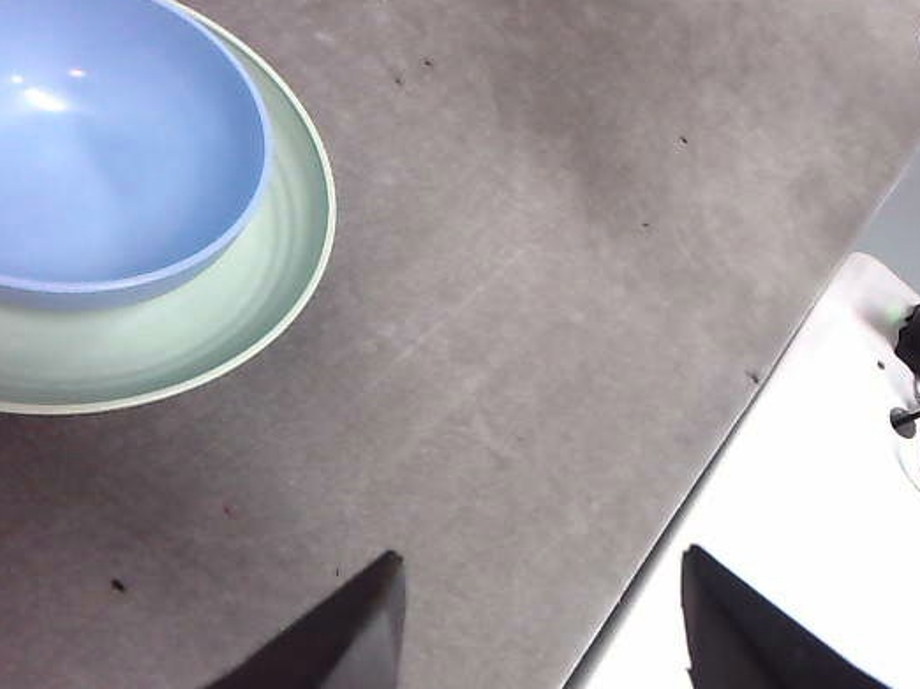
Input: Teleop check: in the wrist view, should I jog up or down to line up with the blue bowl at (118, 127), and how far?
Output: up 2.1 inches
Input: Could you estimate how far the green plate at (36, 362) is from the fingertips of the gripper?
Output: 9.2 inches
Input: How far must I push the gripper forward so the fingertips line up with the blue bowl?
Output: 9.2 inches
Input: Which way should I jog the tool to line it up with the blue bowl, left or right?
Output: left
